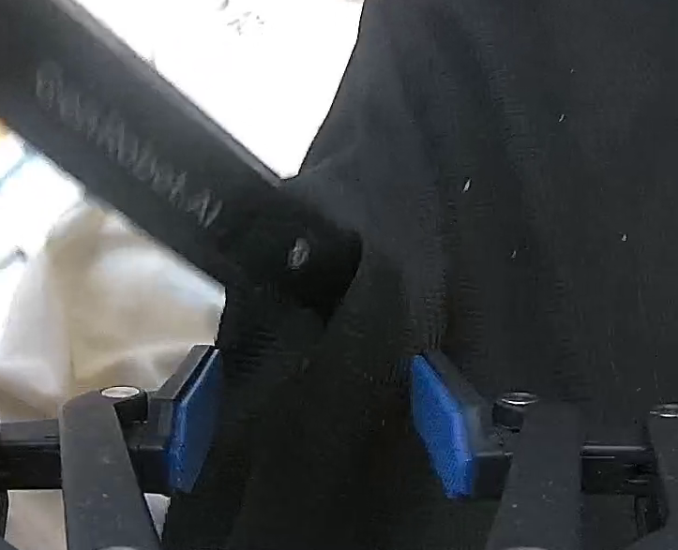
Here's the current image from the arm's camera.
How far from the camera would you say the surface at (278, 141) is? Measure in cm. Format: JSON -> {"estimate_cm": 28}
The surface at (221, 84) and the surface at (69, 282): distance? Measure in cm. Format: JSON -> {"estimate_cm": 12}
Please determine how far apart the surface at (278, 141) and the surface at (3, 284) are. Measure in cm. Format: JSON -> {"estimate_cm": 12}
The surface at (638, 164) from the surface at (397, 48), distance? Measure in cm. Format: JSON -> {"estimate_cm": 11}
